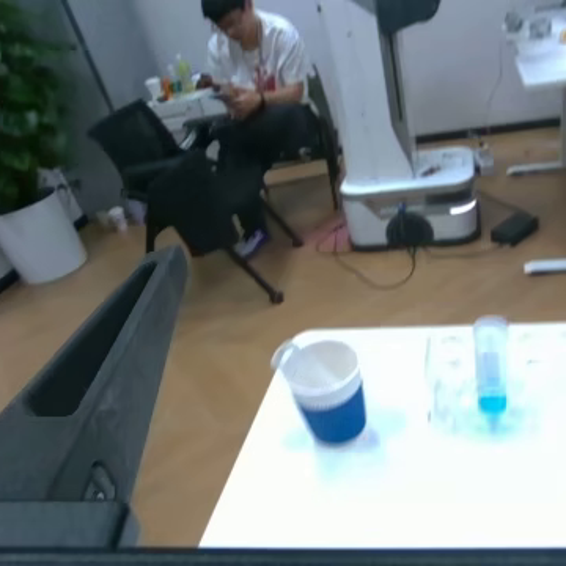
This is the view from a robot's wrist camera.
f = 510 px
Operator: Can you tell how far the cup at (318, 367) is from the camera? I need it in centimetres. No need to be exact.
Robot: 51 centimetres from the camera.
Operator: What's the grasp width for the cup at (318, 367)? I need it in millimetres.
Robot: 65 millimetres, roughly.
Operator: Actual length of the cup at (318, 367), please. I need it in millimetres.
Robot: around 104 millimetres
